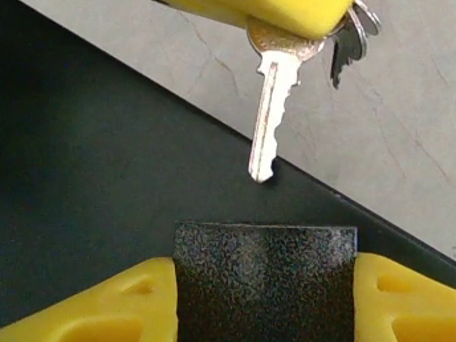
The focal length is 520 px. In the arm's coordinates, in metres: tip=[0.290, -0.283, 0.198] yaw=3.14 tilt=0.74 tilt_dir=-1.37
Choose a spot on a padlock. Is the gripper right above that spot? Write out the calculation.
Padlock: pixel (265, 305)
Spot straight below the gripper: (267, 291)
Gap right in the picture ≈ 0.002 m
Gap up in the picture ≈ -0.001 m
Picture right, in the arm's axes = (cos(yaw), sin(yaw)) = (cos(3.14), sin(3.14)) = (-1.000, 0.002)
Picture up, in the arm's axes = (-sin(yaw), cos(yaw)) = (-0.002, -1.000)
Move = gap right × picture right + gap up × picture up = 0.002 × (-1.000, 0.002) + (-0.001) × (-0.002, -1.000) = (-0.002, 0.001) m
Goal = tip + move = (0.290, -0.283) + (-0.002, 0.001) = (0.288, -0.282) m
Distance to move = √((-0.002)² + 0.001²) = 0.002 m
Lined up (within 0.02 m)? 0.002 < 0.02, so yes
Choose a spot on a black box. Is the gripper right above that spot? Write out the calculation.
Black box: pixel (5, 172)
Spot straight below the gripper: (267, 291)
Gap right in the picture ≈ -0.060 m
Gap up in the picture ≈ 0.024 m
Picture right, in the arm's axes = (cos(yaw), sin(yaw)) = (cos(3.14), sin(3.14)) = (-1.000, 0.002)
Picture up, in the arm's axes = (-sin(yaw), cos(yaw)) = (-0.002, -1.000)
Move = gap right × picture right + gap up × picture up = -0.060 × (-1.000, 0.002) + 0.024 × (-0.002, -1.000) = (0.060, -0.024) m
Goal = tip + move = (0.290, -0.283) + (0.060, -0.024) = (0.350, -0.307) m
Distance to move = √(0.060² + (-0.024)²) = 0.065 m
Lined up (within 0.02 m)? 0.065 ≥ 0.02, so no
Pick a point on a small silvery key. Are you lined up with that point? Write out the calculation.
Small silvery key: pixel (271, 106)
Spot straight below the gripper: (267, 291)
Gap right in the picture ≈ 0.001 m
Gap up in the picture ≈ 0.034 m
Picture right, in the arm's axes = (cos(yaw), sin(yaw)) = (cos(3.14), sin(3.14)) = (-1.000, 0.002)
Picture up, in the arm's axes = (-sin(yaw), cos(yaw)) = (-0.002, -1.000)
Move = gap right × picture right + gap up × picture up = 0.001 × (-1.000, 0.002) + 0.034 × (-0.002, -1.000) = (-0.001, -0.034) m
Goal = tip + move = (0.290, -0.283) + (-0.001, -0.034) = (0.289, -0.317) m
Distance to move = √((-0.001)² + (-0.034)²) = 0.034 m
Lined up (within 0.02 m)? 0.034 ≥ 0.02, so no
